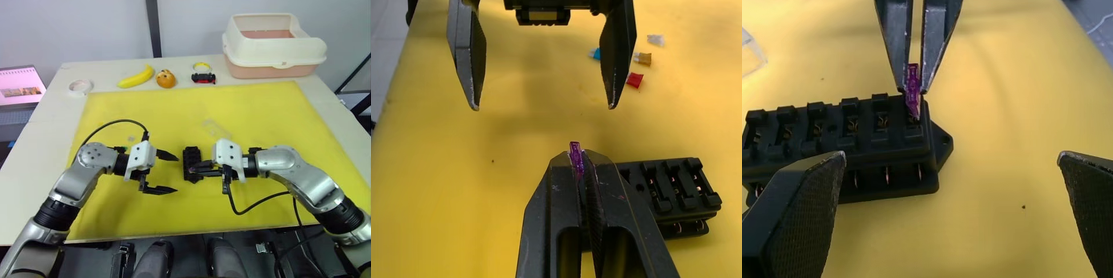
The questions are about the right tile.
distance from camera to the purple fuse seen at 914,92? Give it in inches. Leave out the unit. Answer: 5.0
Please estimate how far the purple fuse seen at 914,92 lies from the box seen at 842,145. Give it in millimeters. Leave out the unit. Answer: 39
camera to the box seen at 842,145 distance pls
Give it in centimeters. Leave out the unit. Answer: 13.6
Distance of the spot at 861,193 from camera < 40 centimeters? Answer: yes
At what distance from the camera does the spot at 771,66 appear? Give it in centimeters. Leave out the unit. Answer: 21.5
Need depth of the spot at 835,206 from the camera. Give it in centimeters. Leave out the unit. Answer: 9.4
